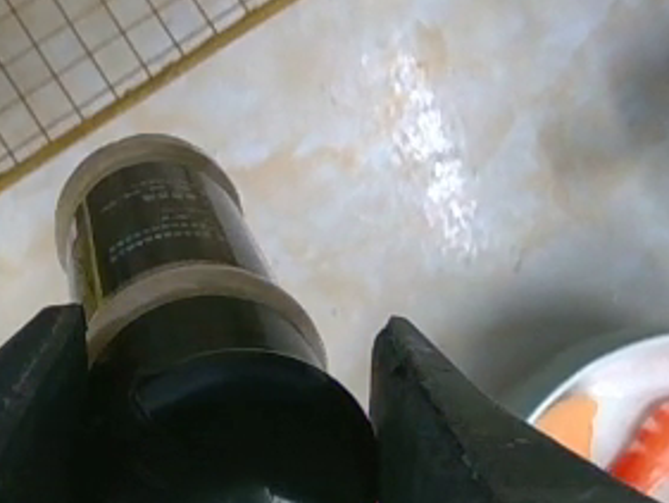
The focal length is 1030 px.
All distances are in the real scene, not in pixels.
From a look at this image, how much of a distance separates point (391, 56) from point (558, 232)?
9.7cm

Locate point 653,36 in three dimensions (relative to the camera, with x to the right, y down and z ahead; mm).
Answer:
(124, -85, 418)

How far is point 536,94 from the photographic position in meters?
0.41

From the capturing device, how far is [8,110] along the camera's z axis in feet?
1.19

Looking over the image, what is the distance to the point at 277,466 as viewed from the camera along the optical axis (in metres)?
0.13

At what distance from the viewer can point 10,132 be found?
1.196ft

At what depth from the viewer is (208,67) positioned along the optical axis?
1.247 feet

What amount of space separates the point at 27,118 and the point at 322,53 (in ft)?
0.37

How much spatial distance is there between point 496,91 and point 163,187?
240mm

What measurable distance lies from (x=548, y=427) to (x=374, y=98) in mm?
141

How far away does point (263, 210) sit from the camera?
0.39 meters

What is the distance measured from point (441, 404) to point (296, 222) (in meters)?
0.29

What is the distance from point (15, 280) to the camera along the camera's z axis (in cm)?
37.2

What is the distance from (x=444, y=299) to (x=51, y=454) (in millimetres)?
306

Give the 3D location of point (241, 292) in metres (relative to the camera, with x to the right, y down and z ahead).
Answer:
(-0.014, 0.006, 0.148)

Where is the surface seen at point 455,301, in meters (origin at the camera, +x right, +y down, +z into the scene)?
(0.046, 0.019, 0.411)

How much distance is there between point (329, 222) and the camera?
1.301 ft

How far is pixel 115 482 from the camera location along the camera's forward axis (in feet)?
0.43
